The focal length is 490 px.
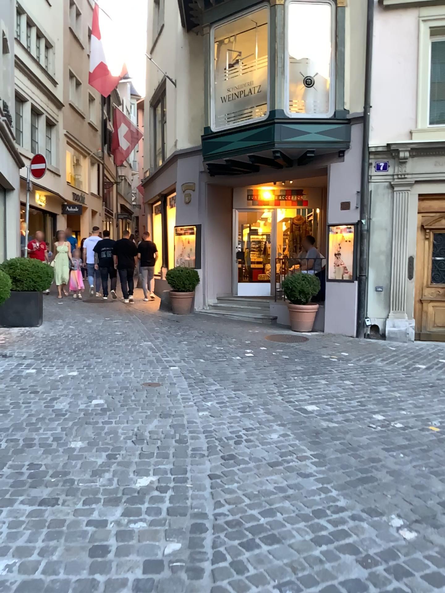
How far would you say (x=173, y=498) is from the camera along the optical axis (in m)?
2.61

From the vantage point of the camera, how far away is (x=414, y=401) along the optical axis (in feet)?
15.0

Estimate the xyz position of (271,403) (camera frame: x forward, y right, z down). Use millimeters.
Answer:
(4375, 440, 1002)

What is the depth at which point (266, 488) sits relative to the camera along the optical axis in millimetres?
2723

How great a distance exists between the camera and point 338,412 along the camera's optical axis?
4164 millimetres

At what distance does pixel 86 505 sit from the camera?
2.51 metres

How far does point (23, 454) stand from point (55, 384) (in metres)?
1.57

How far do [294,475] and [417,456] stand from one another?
93 cm

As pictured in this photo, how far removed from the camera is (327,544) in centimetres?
221

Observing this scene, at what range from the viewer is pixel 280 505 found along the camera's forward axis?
2543mm

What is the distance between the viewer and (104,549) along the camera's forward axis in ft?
7.04

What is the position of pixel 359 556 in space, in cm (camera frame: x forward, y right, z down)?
(213, 59, 115)

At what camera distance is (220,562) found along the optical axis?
2070mm

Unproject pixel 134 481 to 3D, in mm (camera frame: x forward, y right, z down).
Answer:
(2793, -493, 1086)

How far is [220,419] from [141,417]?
2.05 ft
